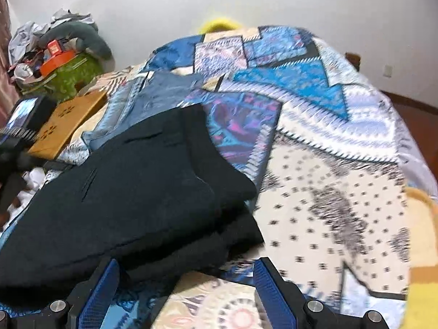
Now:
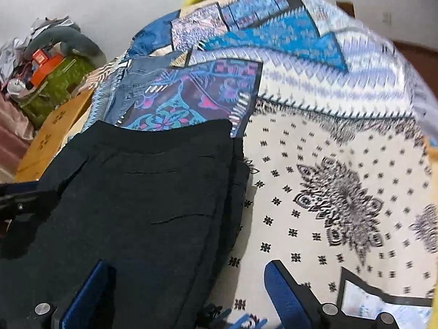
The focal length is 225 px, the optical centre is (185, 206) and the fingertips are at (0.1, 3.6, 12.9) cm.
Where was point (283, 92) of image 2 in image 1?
[296, 130]
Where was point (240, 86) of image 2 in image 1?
[264, 119]
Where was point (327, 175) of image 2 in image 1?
[329, 197]
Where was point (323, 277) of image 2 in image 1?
[328, 265]
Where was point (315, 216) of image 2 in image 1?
[322, 223]
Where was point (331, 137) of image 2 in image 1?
[331, 171]
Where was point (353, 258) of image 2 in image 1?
[348, 256]
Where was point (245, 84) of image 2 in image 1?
[267, 118]
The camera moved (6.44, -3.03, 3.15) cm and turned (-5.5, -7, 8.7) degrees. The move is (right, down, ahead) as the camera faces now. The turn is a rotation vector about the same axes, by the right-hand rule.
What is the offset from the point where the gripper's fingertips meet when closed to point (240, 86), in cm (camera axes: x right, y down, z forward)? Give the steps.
Same point in image 1: (264, 119)
Lens distortion: large, but it has little effect on this depth
Without the rotation = (264, 119) rotated by (5.5, 7, -8.7) degrees = (283, 73)
Disparity in x = 283 - 240 = 43 px
Pixels from centre = 283 - 185 = 98 px
Depth = (focal length * move right - pixels from centre * move ahead) / disparity = (225 * 6.44 - 98 * 3.15) / 43 = (1449 - 308.7) / 43 = 1140.3 / 43 = 26.5 cm
Right of the camera: about 7.5 cm
Down from the camera: about -16.0 cm
From the fingertips = (right, down, depth) - fingertips = (7.5, -16.0, 26.5) - (0.1, 3.6, 12.9) = (7.4, -19.6, 13.6) cm
Between the fingers? no
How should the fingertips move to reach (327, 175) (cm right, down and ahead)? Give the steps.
Same point in image 1: (329, 197)
Lens distortion: too large to triangulate
Depth: about 16.6 cm
Right of the camera: about 12.4 cm
Down from the camera: about -2.6 cm
From the fingertips = (right, down, depth) - fingertips = (12.4, -2.6, 16.6) - (0.1, 3.6, 12.9) = (12.3, -6.2, 3.7) cm
Between the fingers? no
